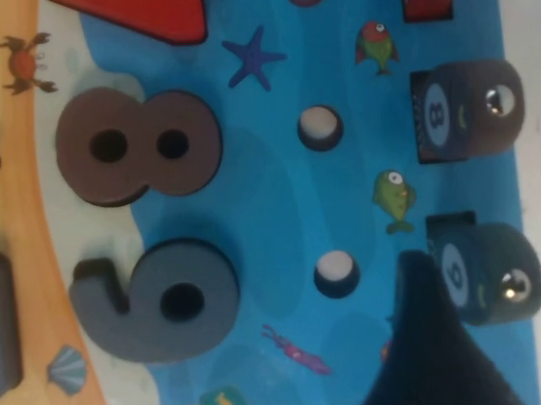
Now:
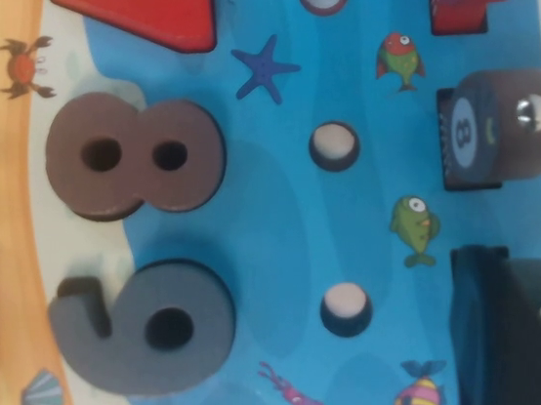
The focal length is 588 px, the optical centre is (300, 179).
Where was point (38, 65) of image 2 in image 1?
[38, 61]
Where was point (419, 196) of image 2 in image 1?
[397, 170]
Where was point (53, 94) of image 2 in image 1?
[54, 88]
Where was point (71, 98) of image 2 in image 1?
[75, 93]
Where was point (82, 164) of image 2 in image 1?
[91, 156]
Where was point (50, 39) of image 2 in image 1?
[48, 35]
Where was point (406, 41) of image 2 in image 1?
[381, 28]
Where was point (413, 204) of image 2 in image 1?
[392, 177]
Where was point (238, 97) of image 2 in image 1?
[230, 85]
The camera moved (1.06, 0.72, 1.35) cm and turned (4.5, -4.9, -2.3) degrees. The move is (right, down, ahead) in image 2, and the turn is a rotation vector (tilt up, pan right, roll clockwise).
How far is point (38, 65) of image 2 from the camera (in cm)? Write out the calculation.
In image 1: (38, 61)
Lens distortion: small
With the camera's turn undone = (38, 61) rotated by (-4.5, 4.9, 2.3) degrees = (103, 103)
Disparity in x = 103 - 38 = 65 px
Pixels from centre = 103 - 300 = -197 px
Depth = (focal length · move right - pixels from centre · move ahead) / disparity = (588 · 1.06 - (-197) · 1.35) / 65 = (623.28 - (-265.95)) / 65 = 889.23 / 65 = 13.7 cm
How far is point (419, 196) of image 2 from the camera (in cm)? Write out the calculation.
In image 1: (397, 170)
Lens distortion: small
With the camera's turn undone = (397, 170) rotated by (-4.5, 4.9, 2.3) degrees = (449, 222)
Disparity in x = 449 - 419 = 30 px
Pixels from centre = 449 - 300 = 149 px
Depth = (focal length · move right - pixels from centre · move ahead) / disparity = (588 · 1.06 - 149 · 1.35) / 30 = (623.28 - 201.15) / 30 = 422.13 / 30 = 14.1 cm
